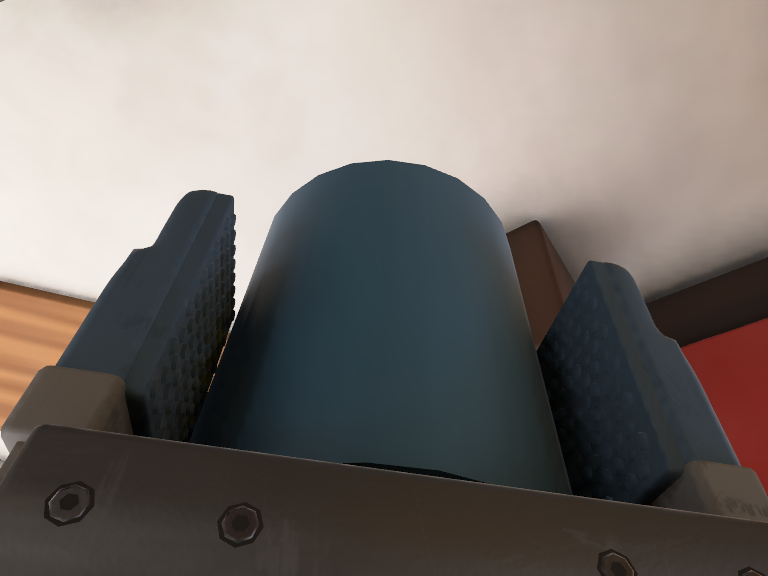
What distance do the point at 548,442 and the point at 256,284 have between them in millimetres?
72

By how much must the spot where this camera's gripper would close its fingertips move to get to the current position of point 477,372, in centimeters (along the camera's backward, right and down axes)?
(3.6, 1.3, 1.4)

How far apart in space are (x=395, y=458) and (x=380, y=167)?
0.280ft

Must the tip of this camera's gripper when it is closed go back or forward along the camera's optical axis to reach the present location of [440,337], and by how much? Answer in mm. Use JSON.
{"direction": "back", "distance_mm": 34}

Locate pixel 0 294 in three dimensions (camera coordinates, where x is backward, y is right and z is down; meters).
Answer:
(-0.349, -0.246, 0.004)

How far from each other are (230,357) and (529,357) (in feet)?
0.202

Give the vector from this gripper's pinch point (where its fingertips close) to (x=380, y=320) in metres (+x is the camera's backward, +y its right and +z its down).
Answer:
(0.033, -0.004, 0.005)

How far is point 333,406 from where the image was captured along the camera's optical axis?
0.278 ft

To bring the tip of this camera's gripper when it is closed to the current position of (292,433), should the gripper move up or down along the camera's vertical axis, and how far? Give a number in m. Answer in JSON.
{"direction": "down", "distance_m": 0.022}

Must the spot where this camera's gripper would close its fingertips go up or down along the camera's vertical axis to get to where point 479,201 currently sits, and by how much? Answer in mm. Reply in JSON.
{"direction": "up", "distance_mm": 24}

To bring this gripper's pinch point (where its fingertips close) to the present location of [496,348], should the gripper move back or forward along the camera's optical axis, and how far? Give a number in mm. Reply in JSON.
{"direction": "back", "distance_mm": 28}

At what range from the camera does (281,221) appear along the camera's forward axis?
143 millimetres

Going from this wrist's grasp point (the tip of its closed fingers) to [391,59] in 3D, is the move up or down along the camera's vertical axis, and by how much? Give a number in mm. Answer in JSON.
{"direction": "up", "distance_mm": 105}

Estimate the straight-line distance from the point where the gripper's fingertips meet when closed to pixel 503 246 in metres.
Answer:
0.032

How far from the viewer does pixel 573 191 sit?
11.47 inches

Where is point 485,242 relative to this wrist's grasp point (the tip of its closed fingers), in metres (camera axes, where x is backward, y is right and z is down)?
(-0.001, 0.021, -0.011)

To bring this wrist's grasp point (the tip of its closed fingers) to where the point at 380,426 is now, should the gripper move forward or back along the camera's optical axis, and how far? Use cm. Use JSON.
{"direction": "back", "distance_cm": 5.0}

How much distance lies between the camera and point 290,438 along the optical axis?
0.082 meters

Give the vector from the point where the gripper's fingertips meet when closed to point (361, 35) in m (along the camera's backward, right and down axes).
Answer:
(-0.112, -0.014, -0.113)

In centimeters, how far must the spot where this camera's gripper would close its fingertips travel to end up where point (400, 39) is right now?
15.8
